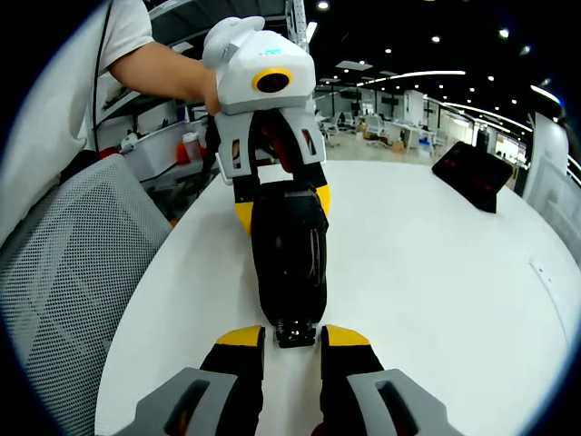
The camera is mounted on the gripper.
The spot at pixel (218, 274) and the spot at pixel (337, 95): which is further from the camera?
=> spot at pixel (337, 95)
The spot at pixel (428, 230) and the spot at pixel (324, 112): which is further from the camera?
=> spot at pixel (324, 112)
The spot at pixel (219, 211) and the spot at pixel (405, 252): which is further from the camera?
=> spot at pixel (219, 211)
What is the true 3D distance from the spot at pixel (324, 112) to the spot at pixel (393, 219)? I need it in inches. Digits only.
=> 218.6
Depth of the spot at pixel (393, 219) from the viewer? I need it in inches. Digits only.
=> 9.3
